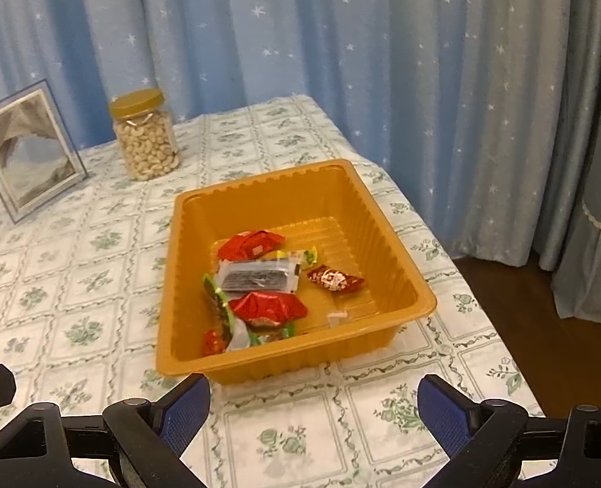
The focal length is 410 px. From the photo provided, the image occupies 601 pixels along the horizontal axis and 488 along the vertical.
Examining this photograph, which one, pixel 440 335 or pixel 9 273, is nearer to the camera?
pixel 440 335

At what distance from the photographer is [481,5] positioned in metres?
0.919

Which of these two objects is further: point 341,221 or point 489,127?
point 489,127

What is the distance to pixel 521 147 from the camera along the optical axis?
1.189 meters

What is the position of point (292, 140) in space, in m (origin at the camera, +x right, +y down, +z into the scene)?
(-0.014, -0.178, 0.710)

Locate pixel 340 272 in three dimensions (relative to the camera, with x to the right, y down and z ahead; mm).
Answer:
(39, 28, 409)

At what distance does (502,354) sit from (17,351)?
51.4cm

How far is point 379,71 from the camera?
101.9cm

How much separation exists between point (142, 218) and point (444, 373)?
0.458 meters

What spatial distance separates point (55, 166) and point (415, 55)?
0.832 metres

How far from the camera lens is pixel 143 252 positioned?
0.519 meters

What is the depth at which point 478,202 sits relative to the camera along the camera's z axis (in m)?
1.358

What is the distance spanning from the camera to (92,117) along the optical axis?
911 millimetres

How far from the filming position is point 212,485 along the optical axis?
0.880 ft

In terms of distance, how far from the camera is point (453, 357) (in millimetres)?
331

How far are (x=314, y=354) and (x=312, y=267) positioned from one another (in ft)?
0.464
